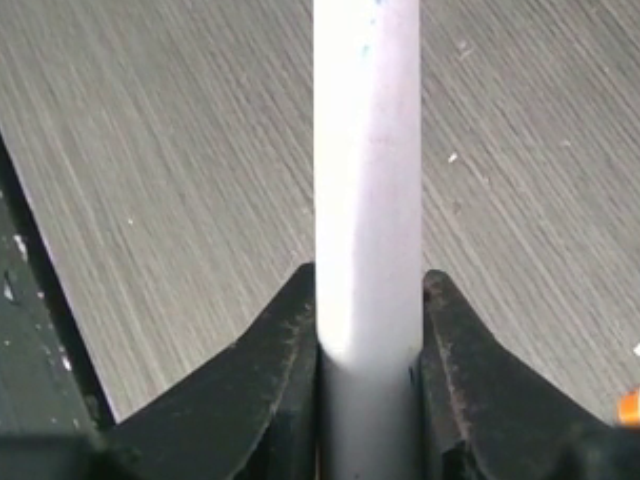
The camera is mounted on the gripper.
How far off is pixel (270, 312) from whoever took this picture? About 12.2 cm.
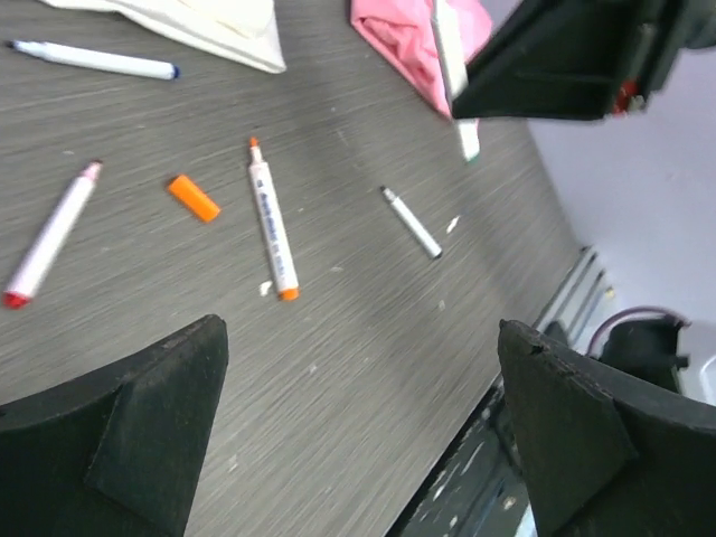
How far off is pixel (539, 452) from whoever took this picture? About 11.3 cm.
